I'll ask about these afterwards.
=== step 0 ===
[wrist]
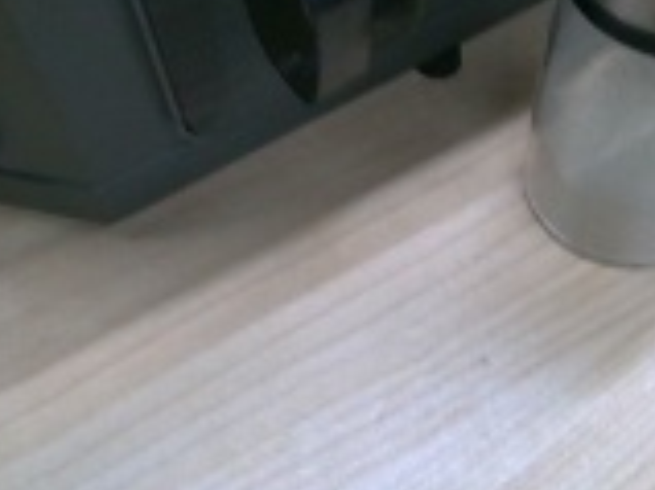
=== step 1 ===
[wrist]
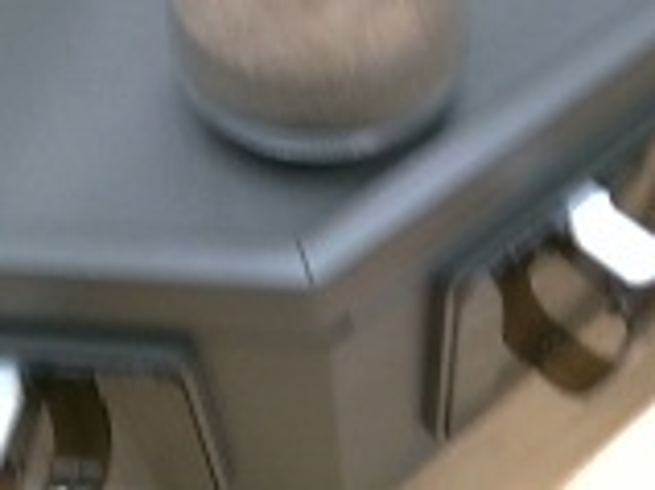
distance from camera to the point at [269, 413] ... 20 cm
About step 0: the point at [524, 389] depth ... 26 cm
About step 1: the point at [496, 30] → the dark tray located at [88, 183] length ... 11 cm
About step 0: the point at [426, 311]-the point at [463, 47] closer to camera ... The point at [426, 311]
